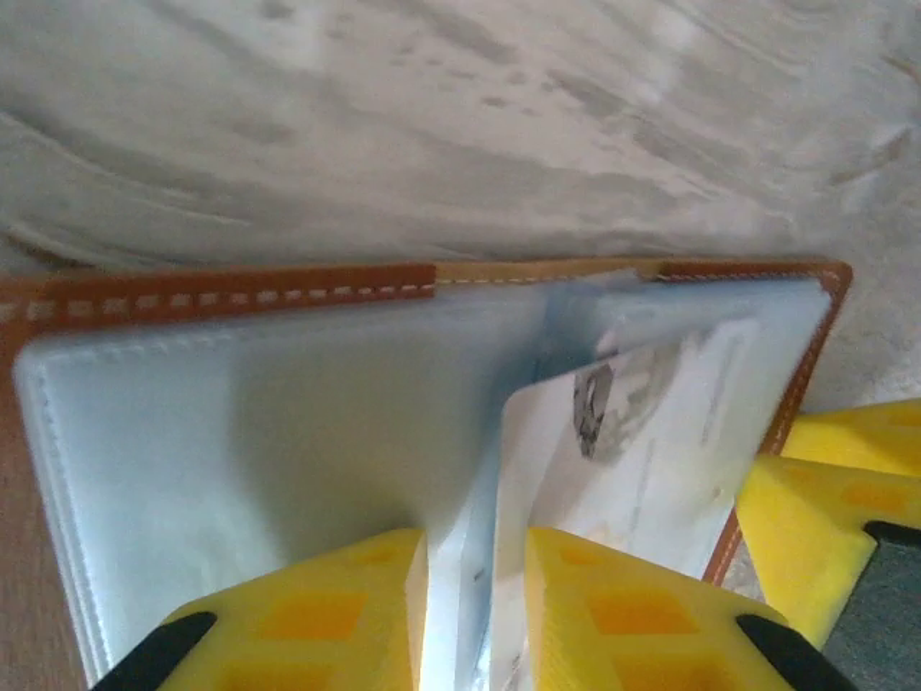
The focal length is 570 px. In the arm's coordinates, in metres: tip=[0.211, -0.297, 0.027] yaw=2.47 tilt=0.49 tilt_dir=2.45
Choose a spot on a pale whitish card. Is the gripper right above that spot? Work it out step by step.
Pale whitish card: pixel (609, 461)
Where the gripper would land: (464, 543)
Error right in the picture ≈ 0.024 m
Error up in the picture ≈ 0.013 m
Picture right, in the arm's axes = (cos(yaw), sin(yaw)) = (cos(2.47), sin(2.47)) = (-0.783, 0.622)
Picture up, in the arm's axes = (-sin(yaw), cos(yaw)) = (-0.622, -0.783)
Move = error right × picture right + error up × picture up = 0.024 × (-0.783, 0.622) + 0.013 × (-0.622, -0.783) = (-0.027, 0.005) m
Goal = tip + move = (0.211, -0.297) + (-0.027, 0.005) = (0.184, -0.292) m
Distance to move = √((-0.027)² + 0.005²) = 0.027 m
Lined up (within 0.02 m)? 0.027 ≥ 0.02, so no
